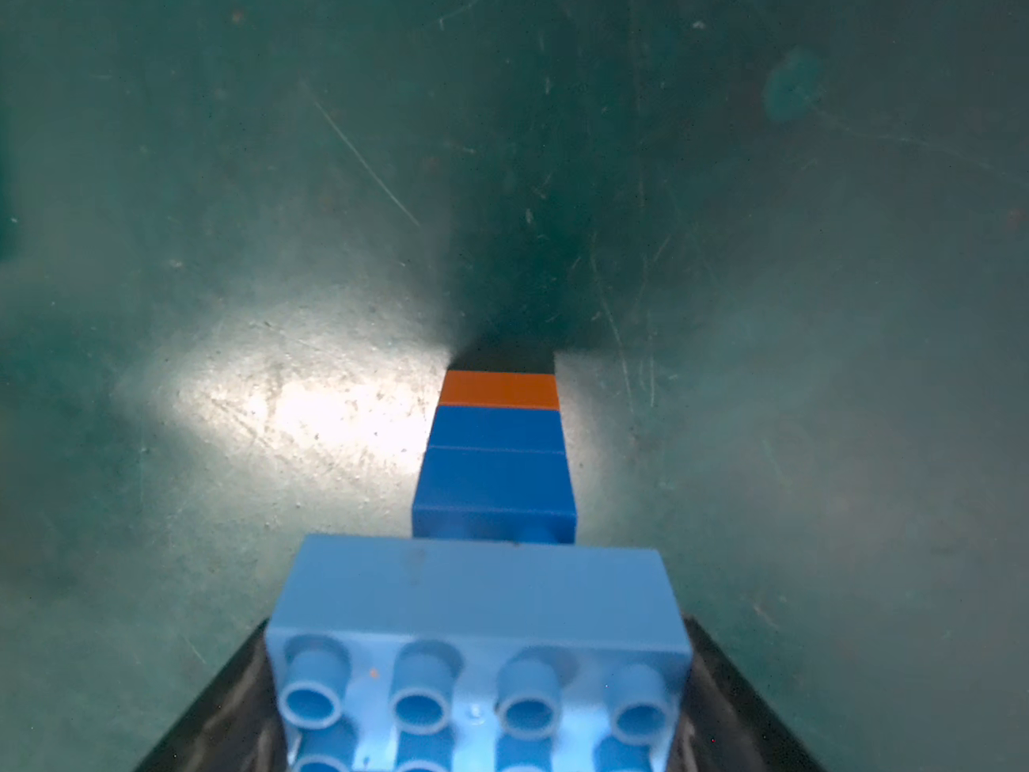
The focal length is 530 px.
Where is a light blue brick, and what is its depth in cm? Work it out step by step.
Position in the image: (426, 613)
Endpoints: (272, 664), (684, 682)
Span in pixels = √((684 − 272)² + (682 − 664)²) = 412 px
True span ≈ 5.9 cm
Depth = focal length × true span / span in pixels = 530 × 5.9 / 412 = 7.6 cm
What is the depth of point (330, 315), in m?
0.15
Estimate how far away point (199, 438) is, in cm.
17.2
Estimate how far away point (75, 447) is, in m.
0.18
